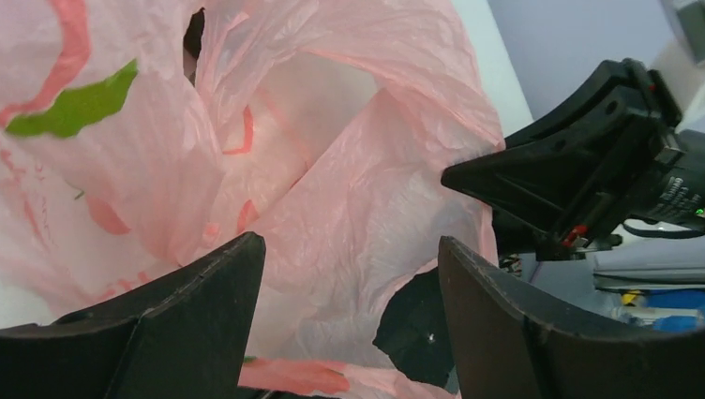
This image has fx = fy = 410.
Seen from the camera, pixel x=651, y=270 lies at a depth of 71.7 cm.
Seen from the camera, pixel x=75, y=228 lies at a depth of 25.3 cm.
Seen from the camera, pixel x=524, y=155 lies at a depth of 24.4 cm.
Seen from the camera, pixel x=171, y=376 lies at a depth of 8.2 cm.
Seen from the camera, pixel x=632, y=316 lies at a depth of 80.8 cm.
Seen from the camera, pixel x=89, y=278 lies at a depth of 25.3 cm.
